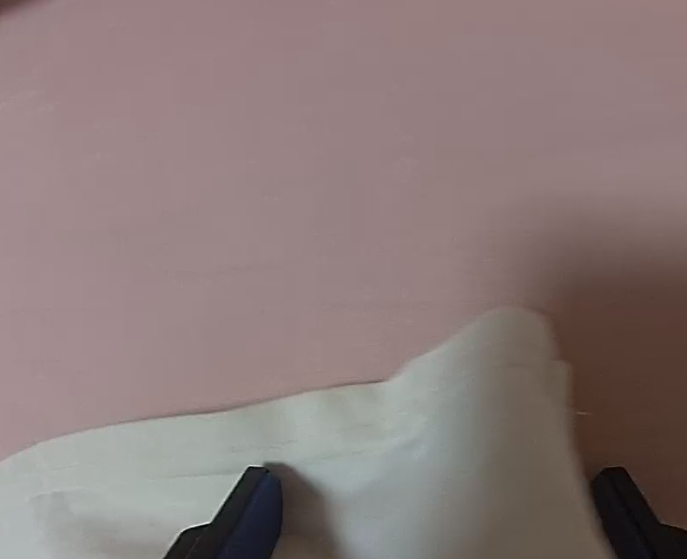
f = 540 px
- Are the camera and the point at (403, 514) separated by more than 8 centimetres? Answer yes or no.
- yes
